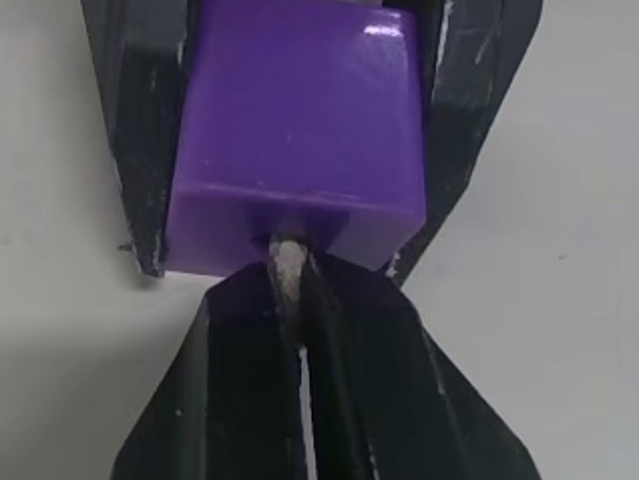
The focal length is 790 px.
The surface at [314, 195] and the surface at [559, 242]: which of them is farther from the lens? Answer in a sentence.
Of the pair the surface at [314, 195] and the surface at [559, 242], the one farther out is the surface at [559, 242].
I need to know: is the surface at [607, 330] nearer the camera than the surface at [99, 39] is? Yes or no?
No
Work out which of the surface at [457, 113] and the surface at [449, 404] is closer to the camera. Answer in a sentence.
Between the surface at [457, 113] and the surface at [449, 404], the one more in the foreground is the surface at [449, 404].
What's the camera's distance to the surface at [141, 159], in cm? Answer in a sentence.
Seen from the camera, the surface at [141, 159] lies at a depth of 9.5cm.
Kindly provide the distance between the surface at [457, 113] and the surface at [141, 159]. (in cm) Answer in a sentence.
The Euclidean distance from the surface at [457, 113] to the surface at [141, 159] measures 4.0cm.
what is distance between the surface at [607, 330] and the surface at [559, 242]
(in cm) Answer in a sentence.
The straight-line distance between the surface at [607, 330] and the surface at [559, 242] is 1.5cm.
